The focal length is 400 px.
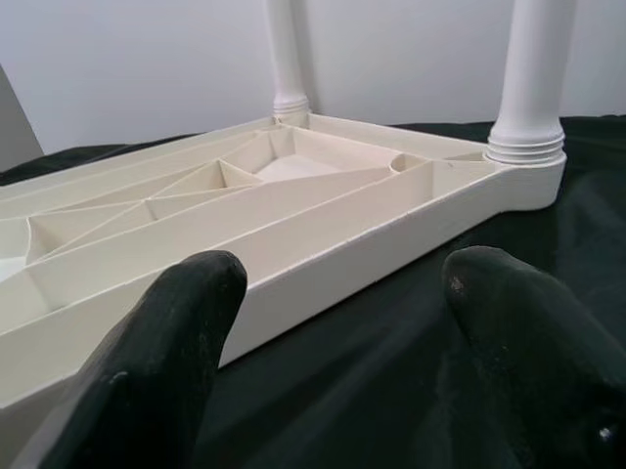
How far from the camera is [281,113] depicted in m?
0.53

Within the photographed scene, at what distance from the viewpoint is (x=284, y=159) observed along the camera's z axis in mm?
482

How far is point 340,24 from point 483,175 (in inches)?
11.89

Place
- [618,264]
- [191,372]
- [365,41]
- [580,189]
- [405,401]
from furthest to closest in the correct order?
1. [365,41]
2. [580,189]
3. [618,264]
4. [405,401]
5. [191,372]

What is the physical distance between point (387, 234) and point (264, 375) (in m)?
0.10

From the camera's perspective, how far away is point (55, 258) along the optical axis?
0.755 feet

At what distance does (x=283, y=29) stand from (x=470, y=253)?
0.48 metres

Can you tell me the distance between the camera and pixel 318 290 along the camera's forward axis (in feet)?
0.69

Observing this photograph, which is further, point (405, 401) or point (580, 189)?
point (580, 189)

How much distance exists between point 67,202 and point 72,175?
0.088ft

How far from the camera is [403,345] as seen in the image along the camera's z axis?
0.587 feet

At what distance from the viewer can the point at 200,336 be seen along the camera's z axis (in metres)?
0.07

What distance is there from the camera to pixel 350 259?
0.705ft

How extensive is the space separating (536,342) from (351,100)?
47.4 cm

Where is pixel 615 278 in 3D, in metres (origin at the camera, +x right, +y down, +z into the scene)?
(0.151, 0.025, 0.196)

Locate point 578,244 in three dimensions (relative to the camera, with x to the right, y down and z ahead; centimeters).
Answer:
(15.6, 0.9, 23.1)

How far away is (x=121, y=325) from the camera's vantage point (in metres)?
0.07

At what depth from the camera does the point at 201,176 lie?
1.220 ft

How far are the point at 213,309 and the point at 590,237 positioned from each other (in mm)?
242

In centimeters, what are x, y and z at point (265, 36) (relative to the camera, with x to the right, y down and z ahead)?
(-6.1, -24.8, 50.7)

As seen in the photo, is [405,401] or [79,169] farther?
[79,169]

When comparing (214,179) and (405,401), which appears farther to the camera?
(214,179)

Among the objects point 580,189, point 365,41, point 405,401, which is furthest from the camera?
point 365,41
